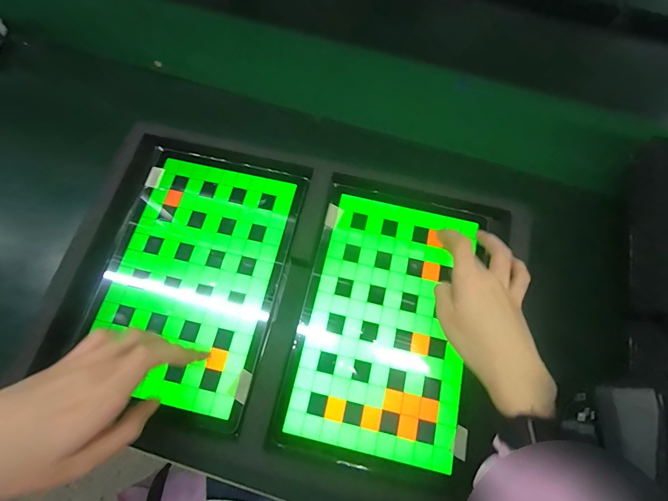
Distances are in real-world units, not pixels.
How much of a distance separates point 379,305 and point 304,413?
0.391 ft

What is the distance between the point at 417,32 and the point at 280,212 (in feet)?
1.383

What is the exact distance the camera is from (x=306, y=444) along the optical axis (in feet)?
0.975

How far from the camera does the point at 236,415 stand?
11.83 inches

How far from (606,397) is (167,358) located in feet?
0.877

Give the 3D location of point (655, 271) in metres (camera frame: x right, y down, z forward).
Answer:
(0.292, 0.019, 0.313)

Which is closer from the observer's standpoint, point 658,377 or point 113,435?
point 113,435

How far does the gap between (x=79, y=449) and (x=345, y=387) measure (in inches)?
7.64

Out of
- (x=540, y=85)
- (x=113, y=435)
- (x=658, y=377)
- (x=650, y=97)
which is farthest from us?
(x=540, y=85)

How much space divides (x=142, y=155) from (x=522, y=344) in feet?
1.305

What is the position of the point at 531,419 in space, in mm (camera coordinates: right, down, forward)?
(130, 111, 227)

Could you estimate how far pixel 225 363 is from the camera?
31.4 centimetres

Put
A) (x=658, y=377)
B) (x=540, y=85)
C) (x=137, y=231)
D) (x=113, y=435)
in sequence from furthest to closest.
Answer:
(x=540, y=85) > (x=137, y=231) > (x=658, y=377) > (x=113, y=435)

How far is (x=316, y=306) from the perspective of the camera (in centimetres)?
33.2

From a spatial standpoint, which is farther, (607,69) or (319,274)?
(607,69)

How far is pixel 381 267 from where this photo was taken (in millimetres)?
348

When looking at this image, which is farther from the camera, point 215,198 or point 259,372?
point 215,198

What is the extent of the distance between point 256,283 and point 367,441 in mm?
173

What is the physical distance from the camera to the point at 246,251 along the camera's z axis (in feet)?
1.136

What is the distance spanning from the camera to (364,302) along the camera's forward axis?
1.103 feet

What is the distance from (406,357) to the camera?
1.053ft

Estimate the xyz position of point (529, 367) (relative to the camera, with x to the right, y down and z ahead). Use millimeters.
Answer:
(136, 82, 241)

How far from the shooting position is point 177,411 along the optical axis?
0.295 metres
